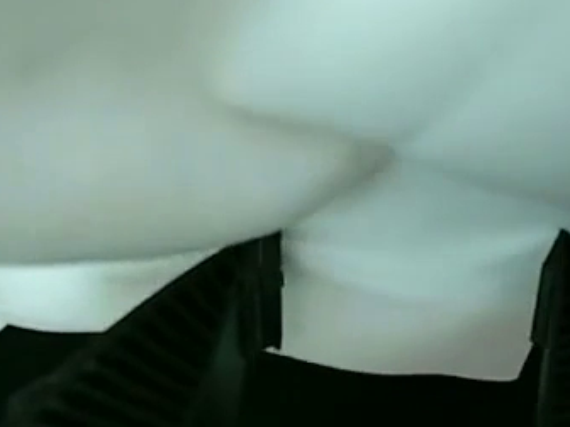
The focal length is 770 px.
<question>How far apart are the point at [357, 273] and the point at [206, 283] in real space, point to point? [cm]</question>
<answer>About 3.3 cm, straight-line.</answer>
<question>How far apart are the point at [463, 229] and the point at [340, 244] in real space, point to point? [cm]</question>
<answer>About 2.4 cm, straight-line.</answer>
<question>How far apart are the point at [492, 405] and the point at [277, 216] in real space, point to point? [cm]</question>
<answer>About 5.9 cm, straight-line.</answer>
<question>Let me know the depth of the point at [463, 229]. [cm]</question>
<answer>The camera is 14.6 cm from the point at [463, 229].</answer>
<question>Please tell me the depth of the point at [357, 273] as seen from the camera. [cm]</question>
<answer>15.5 cm, roughly.</answer>
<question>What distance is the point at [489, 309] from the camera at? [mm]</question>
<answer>The depth is 157 mm.</answer>
